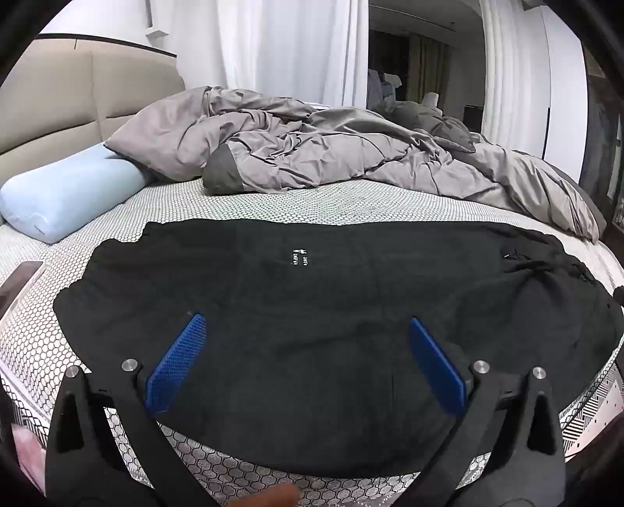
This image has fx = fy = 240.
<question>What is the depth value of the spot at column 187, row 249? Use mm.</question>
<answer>about 320 millimetres</answer>
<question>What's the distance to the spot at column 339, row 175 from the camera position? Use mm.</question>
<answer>about 643 millimetres</answer>
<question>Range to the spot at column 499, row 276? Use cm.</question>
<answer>about 29.7 centimetres</answer>
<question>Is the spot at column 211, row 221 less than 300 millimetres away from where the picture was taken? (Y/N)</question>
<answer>N</answer>
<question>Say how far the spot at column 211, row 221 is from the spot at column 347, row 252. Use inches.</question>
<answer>about 9.1 inches</answer>
